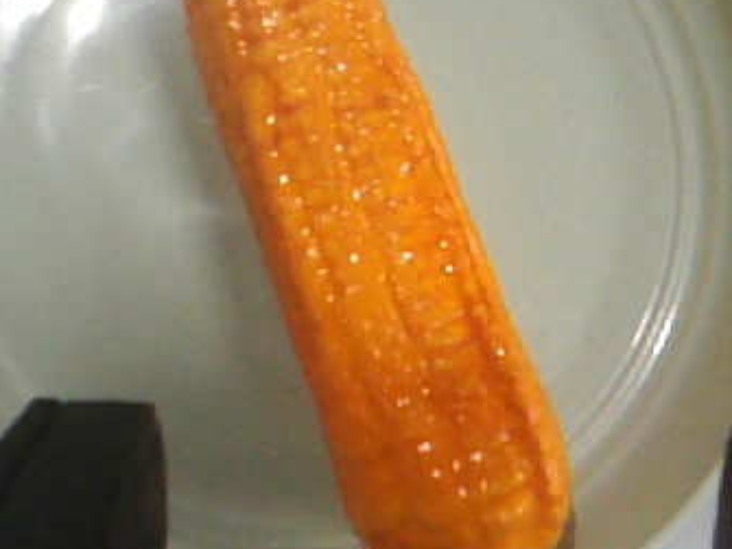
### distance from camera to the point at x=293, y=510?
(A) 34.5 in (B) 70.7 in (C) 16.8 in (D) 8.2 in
D

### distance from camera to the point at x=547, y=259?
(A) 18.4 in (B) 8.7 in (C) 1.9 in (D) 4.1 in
B

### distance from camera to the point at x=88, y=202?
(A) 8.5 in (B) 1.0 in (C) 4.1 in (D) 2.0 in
A

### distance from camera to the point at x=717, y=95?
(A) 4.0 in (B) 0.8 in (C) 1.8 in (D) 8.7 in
D

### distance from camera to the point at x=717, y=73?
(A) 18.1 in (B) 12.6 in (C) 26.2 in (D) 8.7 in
D

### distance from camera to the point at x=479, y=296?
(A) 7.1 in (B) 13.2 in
A

